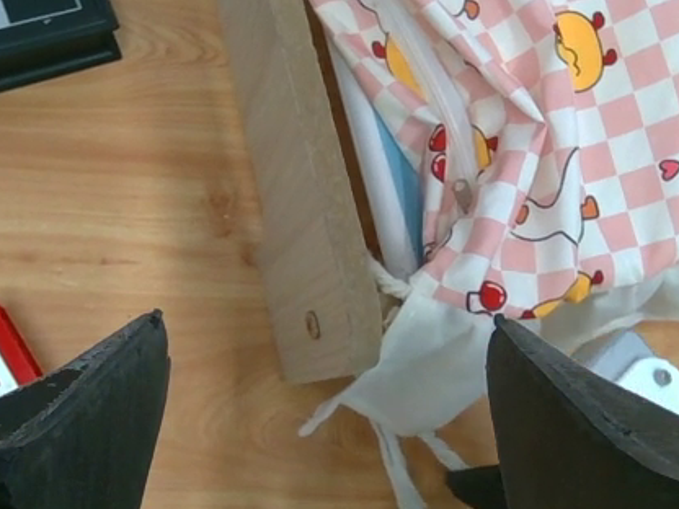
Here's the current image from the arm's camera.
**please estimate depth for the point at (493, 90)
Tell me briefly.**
The camera is separated from the point at (493, 90) by 303 mm.

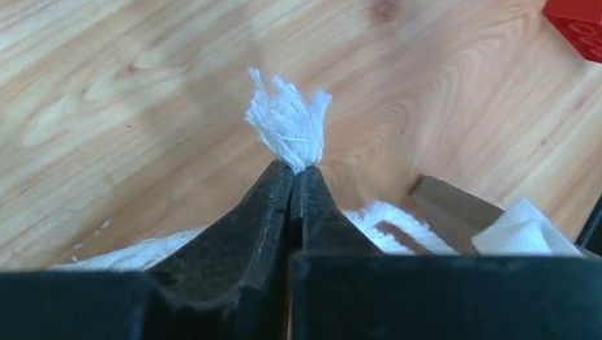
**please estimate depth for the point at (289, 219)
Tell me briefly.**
The camera is separated from the point at (289, 219) by 111 mm.

